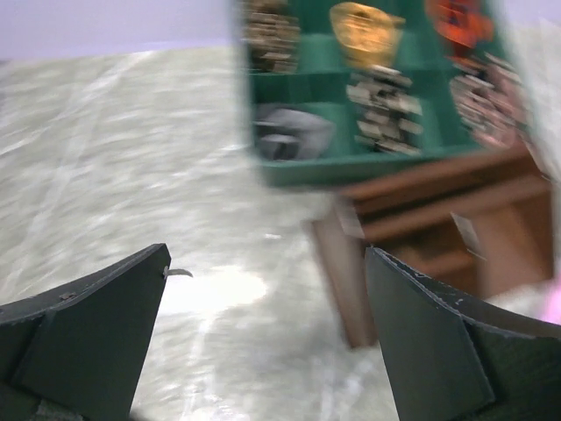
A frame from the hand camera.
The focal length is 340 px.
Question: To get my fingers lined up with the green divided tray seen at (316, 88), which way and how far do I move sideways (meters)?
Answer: 0.047 meters right

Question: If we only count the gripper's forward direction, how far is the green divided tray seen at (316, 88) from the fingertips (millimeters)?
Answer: Roughly 295 millimeters

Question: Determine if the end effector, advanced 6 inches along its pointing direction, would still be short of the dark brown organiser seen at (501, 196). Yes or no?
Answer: No

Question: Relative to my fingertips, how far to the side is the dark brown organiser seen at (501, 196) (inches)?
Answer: 7.4 inches right

